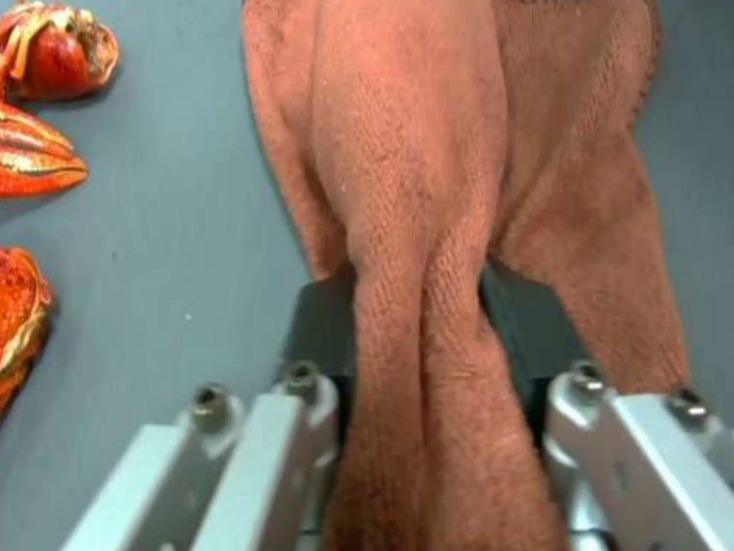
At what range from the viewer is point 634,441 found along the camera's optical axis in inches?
2.70

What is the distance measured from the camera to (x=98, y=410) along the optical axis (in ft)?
0.43

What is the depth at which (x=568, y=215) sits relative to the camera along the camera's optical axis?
0.414 feet

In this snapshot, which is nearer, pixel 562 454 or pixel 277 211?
pixel 562 454

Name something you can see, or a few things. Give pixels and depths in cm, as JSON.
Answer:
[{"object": "towel", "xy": [418, 136], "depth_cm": 11.1}, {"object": "grey mat", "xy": [176, 222], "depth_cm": 15.6}]

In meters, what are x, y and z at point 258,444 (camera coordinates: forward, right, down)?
(0.072, -0.016, 0.019)

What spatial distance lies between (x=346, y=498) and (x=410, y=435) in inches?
0.60

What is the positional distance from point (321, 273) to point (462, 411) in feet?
0.20

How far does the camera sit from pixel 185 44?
196 mm

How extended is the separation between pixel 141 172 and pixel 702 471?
171 mm

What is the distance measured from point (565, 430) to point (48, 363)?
141 millimetres

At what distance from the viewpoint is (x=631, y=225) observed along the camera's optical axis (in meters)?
0.12

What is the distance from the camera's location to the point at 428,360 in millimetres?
98

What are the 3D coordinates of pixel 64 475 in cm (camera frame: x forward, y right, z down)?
(12.6, -7.9, 3.9)

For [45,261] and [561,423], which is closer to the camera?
[561,423]

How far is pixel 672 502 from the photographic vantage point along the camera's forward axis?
2.41 inches

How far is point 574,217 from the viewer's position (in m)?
0.13

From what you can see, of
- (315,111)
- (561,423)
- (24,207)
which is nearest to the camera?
(561,423)
